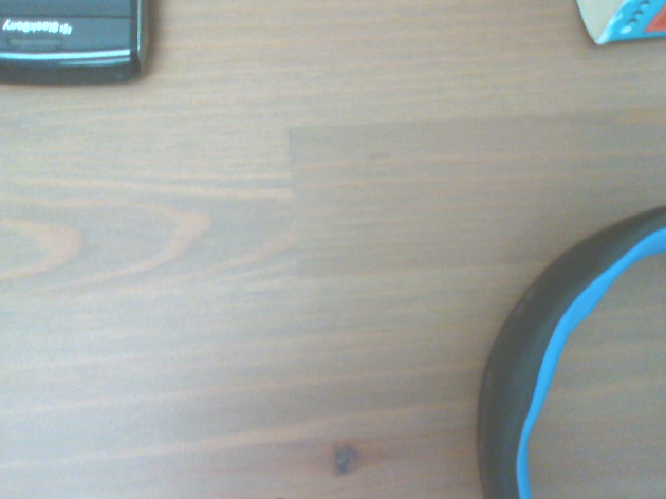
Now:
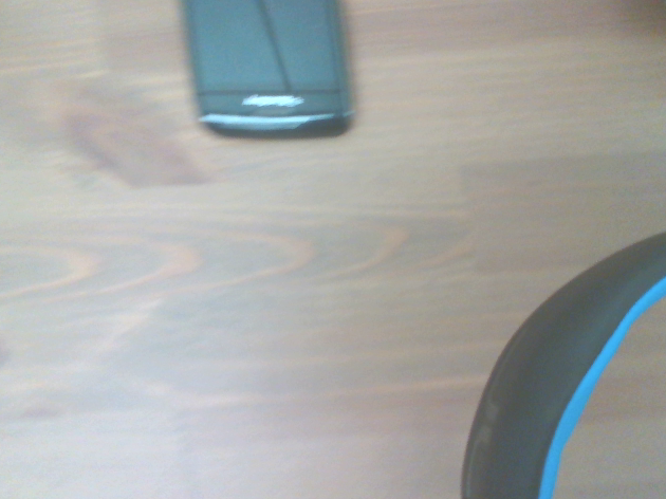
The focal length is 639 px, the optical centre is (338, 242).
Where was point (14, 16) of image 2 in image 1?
out of view
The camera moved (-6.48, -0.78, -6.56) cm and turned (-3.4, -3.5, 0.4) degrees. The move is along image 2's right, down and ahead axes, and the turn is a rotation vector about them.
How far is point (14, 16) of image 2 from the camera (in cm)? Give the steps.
Same point in image 1: out of view, so can't triangulate
Depth ≈ 27.5 cm
